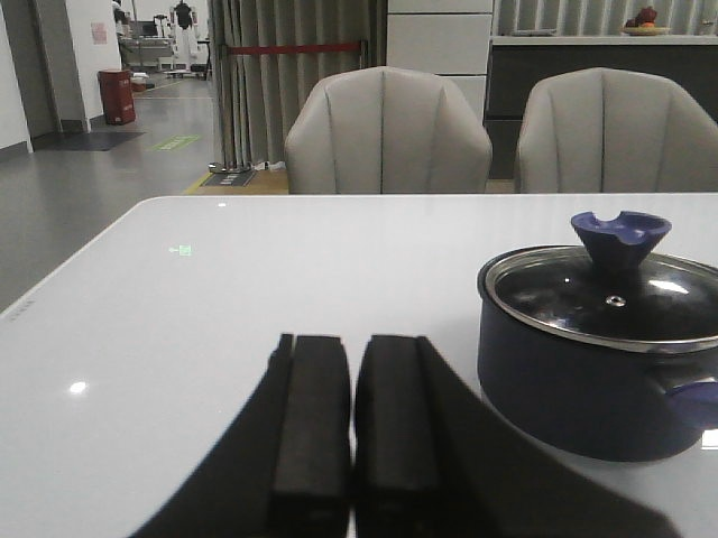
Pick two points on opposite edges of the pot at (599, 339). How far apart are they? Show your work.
Physical size ≈ 15.4 cm
Opposite edges: (597, 219), (597, 457)
Size in pixels = 457 - 219 = 238 px
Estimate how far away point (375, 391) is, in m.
0.098
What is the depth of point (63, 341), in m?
0.495
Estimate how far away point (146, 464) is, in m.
0.356
